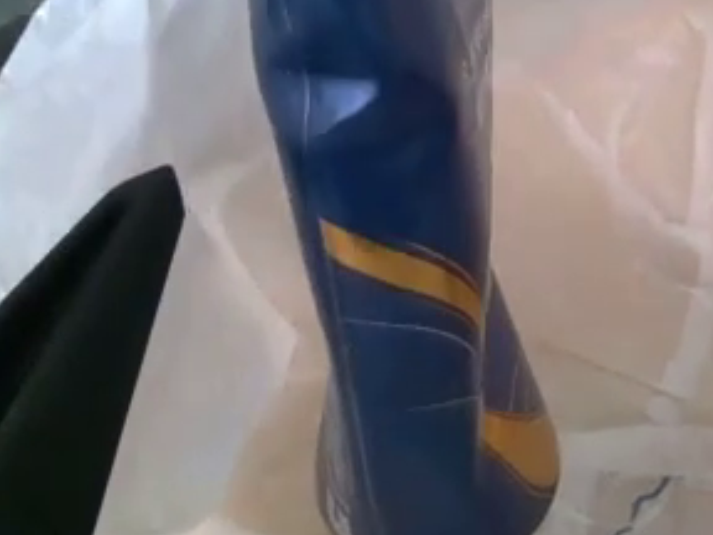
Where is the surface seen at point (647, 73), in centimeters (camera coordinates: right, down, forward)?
(10.2, -6.8, 27.0)

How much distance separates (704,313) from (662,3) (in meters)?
0.097

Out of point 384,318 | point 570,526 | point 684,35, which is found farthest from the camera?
point 684,35

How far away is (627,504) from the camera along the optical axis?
0.198 m

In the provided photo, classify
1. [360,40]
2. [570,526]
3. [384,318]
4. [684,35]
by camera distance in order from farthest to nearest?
[684,35] > [570,526] > [384,318] > [360,40]

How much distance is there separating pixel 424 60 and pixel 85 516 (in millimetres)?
62

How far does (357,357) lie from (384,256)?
0.054ft

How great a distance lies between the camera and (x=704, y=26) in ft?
0.814

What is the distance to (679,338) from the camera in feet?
0.774

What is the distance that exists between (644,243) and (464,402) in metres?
0.164

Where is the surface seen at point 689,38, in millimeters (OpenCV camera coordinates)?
(111, -76, 256)

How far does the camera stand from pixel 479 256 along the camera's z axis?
111mm

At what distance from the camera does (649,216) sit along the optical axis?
10.38 inches

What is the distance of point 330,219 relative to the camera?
10.1 centimetres

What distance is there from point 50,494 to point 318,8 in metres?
0.056

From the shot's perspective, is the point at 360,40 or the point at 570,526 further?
the point at 570,526

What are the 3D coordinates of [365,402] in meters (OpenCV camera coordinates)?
(0.001, 0.019, 0.116)

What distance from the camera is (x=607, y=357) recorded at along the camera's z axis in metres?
0.234

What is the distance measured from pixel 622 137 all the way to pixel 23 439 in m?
0.240

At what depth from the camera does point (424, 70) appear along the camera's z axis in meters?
0.090

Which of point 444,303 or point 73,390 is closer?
point 73,390

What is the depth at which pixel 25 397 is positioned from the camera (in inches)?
3.23
